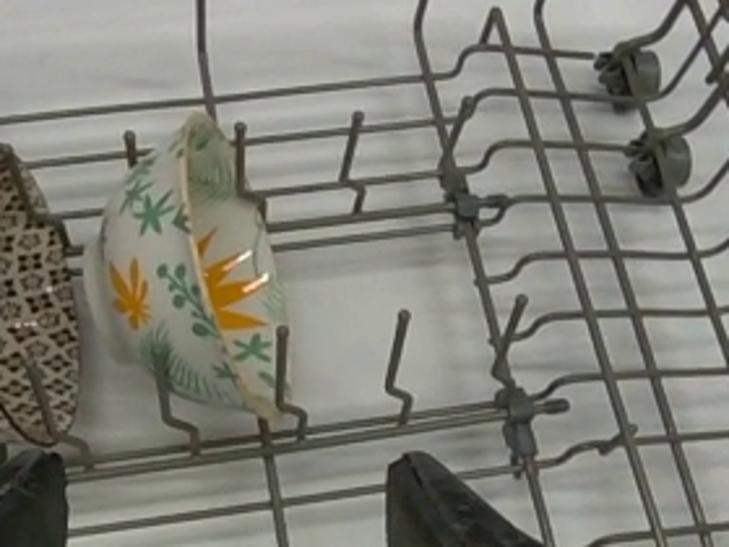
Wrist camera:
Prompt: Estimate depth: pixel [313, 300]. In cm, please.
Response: 46.2 cm.

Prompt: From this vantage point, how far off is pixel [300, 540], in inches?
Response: 16.2 in.

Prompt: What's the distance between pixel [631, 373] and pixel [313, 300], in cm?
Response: 14.2 cm.

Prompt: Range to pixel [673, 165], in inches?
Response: 20.3 in.

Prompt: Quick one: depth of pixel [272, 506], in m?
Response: 0.413 m.

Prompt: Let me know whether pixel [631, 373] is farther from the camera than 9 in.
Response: Yes.

